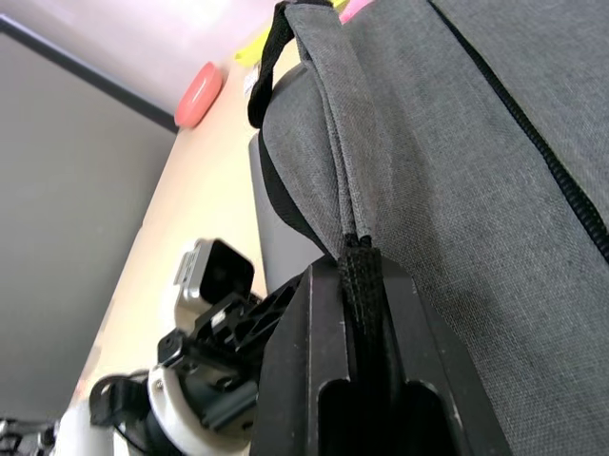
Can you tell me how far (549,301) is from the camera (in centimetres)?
9.0

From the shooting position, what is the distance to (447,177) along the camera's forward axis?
0.117 metres

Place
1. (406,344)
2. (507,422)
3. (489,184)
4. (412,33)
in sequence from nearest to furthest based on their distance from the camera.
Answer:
1. (406,344)
2. (507,422)
3. (489,184)
4. (412,33)

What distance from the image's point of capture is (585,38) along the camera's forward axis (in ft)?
0.392

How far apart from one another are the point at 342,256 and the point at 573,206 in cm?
6.7

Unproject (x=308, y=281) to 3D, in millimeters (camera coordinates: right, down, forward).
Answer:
(1, 11, 77)

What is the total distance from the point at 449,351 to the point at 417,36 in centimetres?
13.5

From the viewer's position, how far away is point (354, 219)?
8.8 cm

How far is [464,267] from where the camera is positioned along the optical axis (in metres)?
0.102

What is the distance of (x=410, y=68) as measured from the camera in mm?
145

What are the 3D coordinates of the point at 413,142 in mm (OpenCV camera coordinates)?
(37, -29, 127)

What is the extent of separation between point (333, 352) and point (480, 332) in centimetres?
5.3

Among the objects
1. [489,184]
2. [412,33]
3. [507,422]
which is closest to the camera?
[507,422]

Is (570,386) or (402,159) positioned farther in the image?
(402,159)

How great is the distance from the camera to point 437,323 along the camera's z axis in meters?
0.067

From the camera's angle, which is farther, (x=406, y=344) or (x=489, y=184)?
(x=489, y=184)

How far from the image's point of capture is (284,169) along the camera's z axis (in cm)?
11.4

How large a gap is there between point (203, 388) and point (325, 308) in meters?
0.114

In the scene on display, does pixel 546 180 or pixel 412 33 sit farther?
pixel 412 33

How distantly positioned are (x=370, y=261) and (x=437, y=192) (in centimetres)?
5.2

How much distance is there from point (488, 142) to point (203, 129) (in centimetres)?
61.4

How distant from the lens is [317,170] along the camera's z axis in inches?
4.11

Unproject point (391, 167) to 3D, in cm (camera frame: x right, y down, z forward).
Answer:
(2.8, -2.0, 12.1)
